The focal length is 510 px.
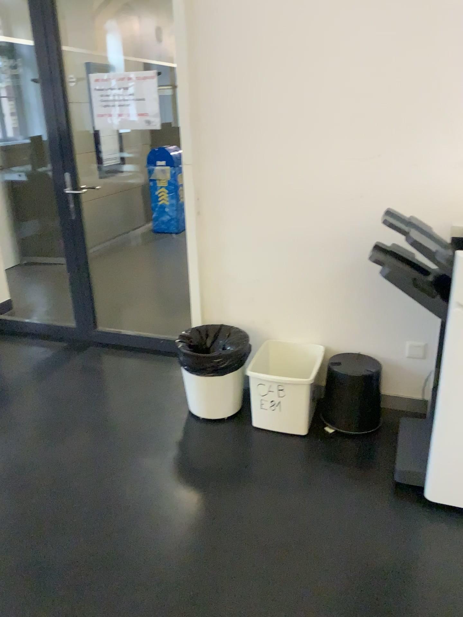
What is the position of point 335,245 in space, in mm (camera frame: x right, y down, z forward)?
(506, -270, 2480)

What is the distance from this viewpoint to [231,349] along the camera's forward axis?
2.57 meters

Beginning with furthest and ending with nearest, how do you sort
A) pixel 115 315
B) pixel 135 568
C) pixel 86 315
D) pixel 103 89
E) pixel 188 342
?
pixel 115 315 → pixel 86 315 → pixel 103 89 → pixel 188 342 → pixel 135 568

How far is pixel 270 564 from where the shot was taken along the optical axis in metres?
1.76

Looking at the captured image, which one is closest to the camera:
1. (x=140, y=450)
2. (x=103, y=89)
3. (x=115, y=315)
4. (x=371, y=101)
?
(x=371, y=101)

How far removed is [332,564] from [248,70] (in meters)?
2.05

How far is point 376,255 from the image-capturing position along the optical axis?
1909 mm

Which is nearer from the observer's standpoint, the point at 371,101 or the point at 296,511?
the point at 296,511

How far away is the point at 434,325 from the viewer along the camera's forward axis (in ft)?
7.90

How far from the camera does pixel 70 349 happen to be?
3.46 meters

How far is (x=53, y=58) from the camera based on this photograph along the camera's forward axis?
2.94 meters

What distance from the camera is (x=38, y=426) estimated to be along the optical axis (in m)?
2.58

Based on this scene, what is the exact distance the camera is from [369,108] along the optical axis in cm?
222

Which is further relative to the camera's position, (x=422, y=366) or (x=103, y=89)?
(x=103, y=89)

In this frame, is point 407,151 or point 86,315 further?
point 86,315

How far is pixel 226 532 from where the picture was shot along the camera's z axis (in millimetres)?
1896

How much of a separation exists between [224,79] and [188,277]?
1.02 metres

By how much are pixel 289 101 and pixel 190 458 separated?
65.8 inches

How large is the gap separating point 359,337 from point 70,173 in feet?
6.61

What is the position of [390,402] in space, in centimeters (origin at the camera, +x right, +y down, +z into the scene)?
(82, 52, 263)

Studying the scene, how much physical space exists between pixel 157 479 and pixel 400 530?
0.99m

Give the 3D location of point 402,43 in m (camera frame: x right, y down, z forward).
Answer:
(0.71, -1.06, 2.11)

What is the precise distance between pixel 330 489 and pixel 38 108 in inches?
105
